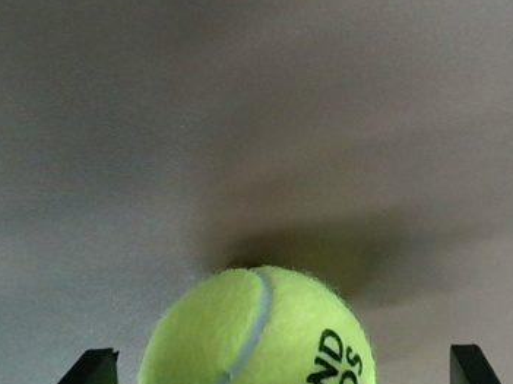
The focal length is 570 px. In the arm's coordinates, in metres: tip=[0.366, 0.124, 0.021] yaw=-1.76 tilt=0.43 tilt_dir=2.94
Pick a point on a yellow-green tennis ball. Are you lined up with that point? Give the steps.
Yellow-green tennis ball: pixel (257, 383)
Where the gripper would land: (284, 356)
Gap right in the picture ≈ -0.004 m
Gap up in the picture ≈ 0.017 m, after correcting for the viewing angle (in raw pixels, the point is below the landing spot)
Picture right, in the arm's axes = (cos(yaw), sin(yaw)) = (cos(-1.76), sin(-1.76)) = (-0.188, -0.982)
Picture up, in the arm's axes = (-sin(yaw), cos(yaw)) = (0.982, -0.188)
Move = gap right × picture right + gap up × picture up = -0.004 × (-0.188, -0.982) + 0.017 × (0.982, -0.188) = (0.017, 0.001) m
New position = tip + move = (0.366, 0.124) + (0.017, 0.001) = (0.383, 0.125) m
Length of the move = √(0.017² + 0.001²) = 0.017 m
Lined up (within 0.02 m)? 0.017 < 0.02, so yes
